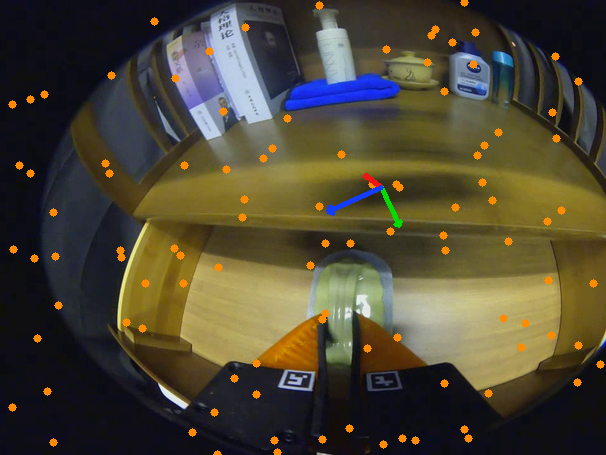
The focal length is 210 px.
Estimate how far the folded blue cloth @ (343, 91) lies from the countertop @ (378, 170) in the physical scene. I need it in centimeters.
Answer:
Approximately 15.8 centimetres.
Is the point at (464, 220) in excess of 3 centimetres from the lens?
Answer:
Yep.
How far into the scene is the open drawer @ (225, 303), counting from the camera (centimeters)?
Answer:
Approximately 22.0 centimetres.
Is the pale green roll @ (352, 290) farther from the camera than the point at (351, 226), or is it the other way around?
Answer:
The pale green roll @ (352, 290).
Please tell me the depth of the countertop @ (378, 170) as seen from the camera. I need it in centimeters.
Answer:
Approximately 10.8 centimetres.
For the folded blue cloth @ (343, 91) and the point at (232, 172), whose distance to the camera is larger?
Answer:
The folded blue cloth @ (343, 91).
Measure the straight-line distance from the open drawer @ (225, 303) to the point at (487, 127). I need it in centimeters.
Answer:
Approximately 34.9 centimetres.
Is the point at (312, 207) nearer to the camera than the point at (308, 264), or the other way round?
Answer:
The point at (312, 207).
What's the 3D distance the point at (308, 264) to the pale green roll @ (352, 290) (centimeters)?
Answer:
Approximately 8.1 centimetres.
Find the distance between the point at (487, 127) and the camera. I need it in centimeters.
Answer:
Approximately 11.0 centimetres.
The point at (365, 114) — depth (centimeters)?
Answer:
Approximately 16.1 centimetres.
